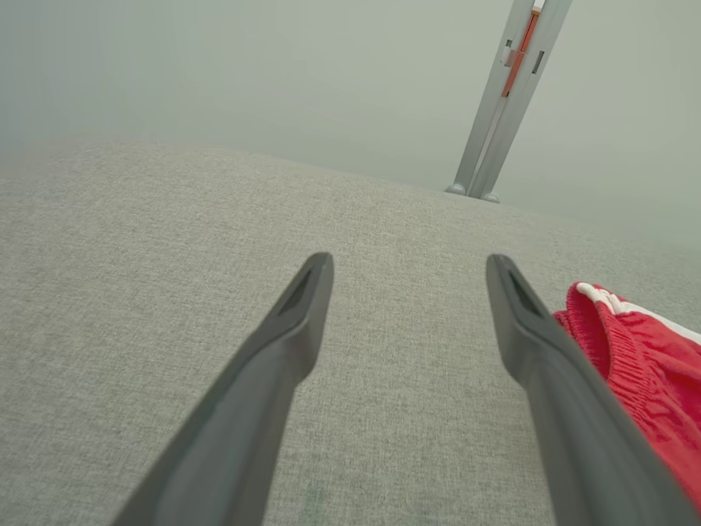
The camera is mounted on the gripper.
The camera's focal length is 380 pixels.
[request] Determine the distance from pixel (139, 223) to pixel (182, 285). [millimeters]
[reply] 77 millimeters.
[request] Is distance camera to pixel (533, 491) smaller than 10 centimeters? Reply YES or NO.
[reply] NO.
